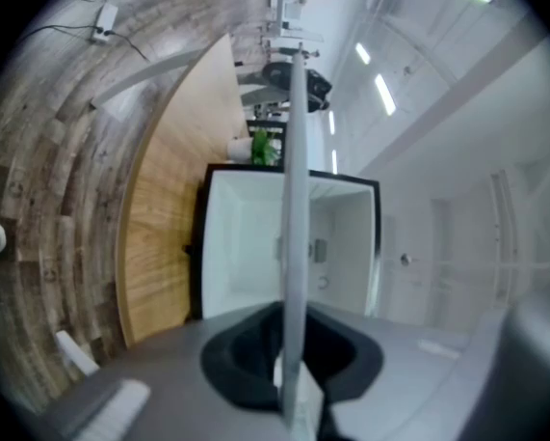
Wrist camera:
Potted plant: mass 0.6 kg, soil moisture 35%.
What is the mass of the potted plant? The potted plant has a mass of 0.6 kg.
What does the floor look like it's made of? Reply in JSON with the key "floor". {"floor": "wood-look planks"}
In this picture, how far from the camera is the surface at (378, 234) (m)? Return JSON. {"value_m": 0.317}
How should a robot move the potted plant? Grip it gently by its pot rather than its leaves, and keep it upright.
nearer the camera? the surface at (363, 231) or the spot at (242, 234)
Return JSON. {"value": "surface at (363, 231)"}
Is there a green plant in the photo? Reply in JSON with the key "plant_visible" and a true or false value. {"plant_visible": true}
